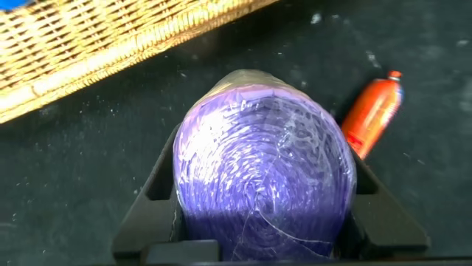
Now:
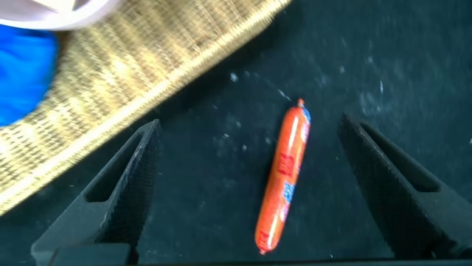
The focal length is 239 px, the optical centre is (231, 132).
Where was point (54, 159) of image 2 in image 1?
[62, 74]
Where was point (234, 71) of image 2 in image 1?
[320, 10]
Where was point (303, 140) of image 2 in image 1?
[382, 124]
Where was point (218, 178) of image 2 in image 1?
hidden
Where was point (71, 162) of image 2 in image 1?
[84, 83]
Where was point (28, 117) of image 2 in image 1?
[33, 7]
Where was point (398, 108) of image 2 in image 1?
out of view
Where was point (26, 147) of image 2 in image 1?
[29, 48]
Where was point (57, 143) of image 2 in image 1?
[66, 52]
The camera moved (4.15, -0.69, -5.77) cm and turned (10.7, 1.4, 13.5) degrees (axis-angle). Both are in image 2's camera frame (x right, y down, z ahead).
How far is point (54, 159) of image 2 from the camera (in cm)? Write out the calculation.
Same point in image 1: (62, 74)
Lens distortion: small
With the camera's turn undone = (62, 74) rotated by (-10.7, -1.4, -13.5) degrees = (51, 160)
Disparity in x = 51 - 54 = -3 px, too small to triangulate
Estimated depth ≈ 18.9 cm
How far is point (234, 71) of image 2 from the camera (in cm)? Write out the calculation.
Same point in image 1: (320, 10)
Lens distortion: small
With the camera's turn undone = (320, 10) rotated by (-10.7, -1.4, -13.5) degrees = (284, 47)
Disparity in x = 284 - 234 = 50 px
Pixels from centre = 284 - 231 = 53 px
Depth = (focal length · move right - pixels from centre · move ahead) / disparity = (239 · 4.15 - 53 · (-5.77)) / 50 = (991.85 - (-305.81)) / 50 = 1297.66 / 50 = 26.0 cm
